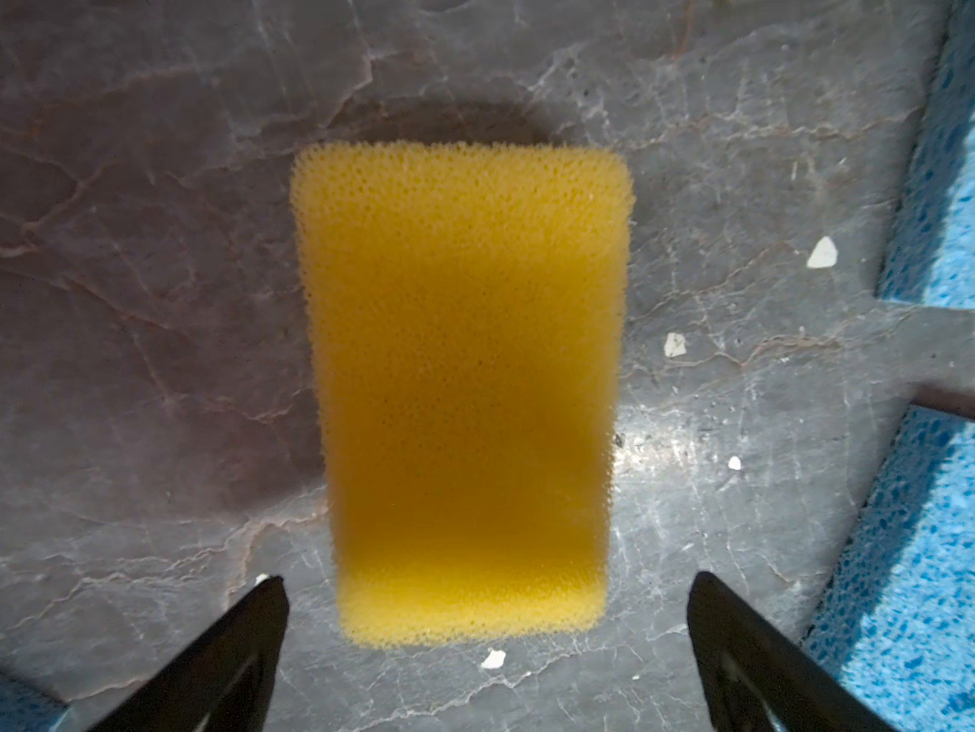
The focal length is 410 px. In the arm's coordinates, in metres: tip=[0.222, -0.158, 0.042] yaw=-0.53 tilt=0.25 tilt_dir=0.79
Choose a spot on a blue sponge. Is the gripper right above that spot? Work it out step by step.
Blue sponge: pixel (944, 621)
Going straight down, the gripper lands at: (482, 580)
Error right in the image: about 0.151 m
Error up in the image: about -0.034 m
Image right, in the arm's axes = (cos(yaw), sin(yaw)) = (cos(-0.53), sin(-0.53)) = (0.863, -0.506)
Image up, in the arm's axes = (-sin(yaw), cos(yaw)) = (0.506, 0.863)
Move = error right * image right + error up * image up = 0.151 * (0.863, -0.506) + (-0.034) * (0.506, 0.863) = (0.113, -0.106) m
New position = tip + move = (0.222, -0.158) + (0.113, -0.106) = (0.335, -0.264) m
Length of the move = sqrt(0.113^2 + (-0.106)^2) = 0.155 m
Lined up (within 0.02 m)? 0.155 >= 0.02, so no
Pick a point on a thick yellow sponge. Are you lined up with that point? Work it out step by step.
Thick yellow sponge: pixel (465, 247)
Going straight down, the gripper lands at: (482, 580)
Error right in the image: about -0.004 m
Error up in the image: about 0.073 m
Image right, in the arm's axes = (cos(yaw), sin(yaw)) = (cos(-0.53), sin(-0.53)) = (0.863, -0.506)
Image up, in the arm's axes = (-sin(yaw), cos(yaw)) = (0.506, 0.863)
Move = error right * image right + error up * image up = -0.004 * (0.863, -0.506) + 0.073 * (0.506, 0.863) = (0.033, 0.065) m
New position = tip + move = (0.222, -0.158) + (0.033, 0.065) = (0.255, -0.093) m
Length of the move = sqrt(0.033^2 + 0.065^2) = 0.073 m
Lined up (within 0.02 m)? 0.073 >= 0.02, so no
